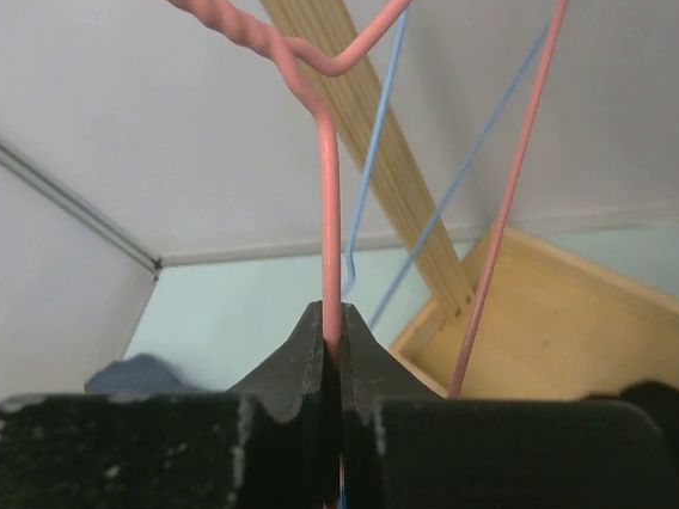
Along the optical axis, what's the offset from the spot at (288, 372) to the spot at (171, 105)? A rough figure will do. Answer: Depth difference is 21 inches.
Which is closer: the spot at (91, 470), the spot at (554, 198)? Answer: The spot at (91, 470).
The spot at (227, 201) — depth? A rough figure will do. Answer: 31 inches, roughly.
